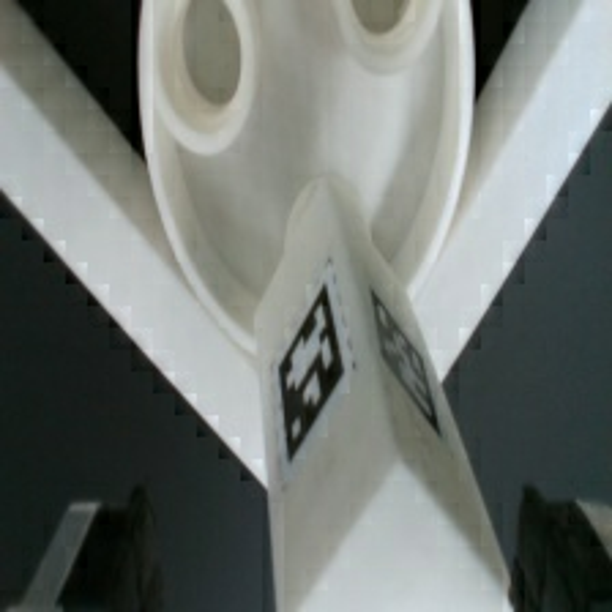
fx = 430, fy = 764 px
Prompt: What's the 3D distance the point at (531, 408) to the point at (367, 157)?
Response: 4.0 inches

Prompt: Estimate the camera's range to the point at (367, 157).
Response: 6.1 inches

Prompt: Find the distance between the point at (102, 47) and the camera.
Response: 6.1 inches

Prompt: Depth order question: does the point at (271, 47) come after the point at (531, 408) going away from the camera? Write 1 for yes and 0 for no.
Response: 0

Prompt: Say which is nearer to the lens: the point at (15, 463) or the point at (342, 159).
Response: the point at (342, 159)

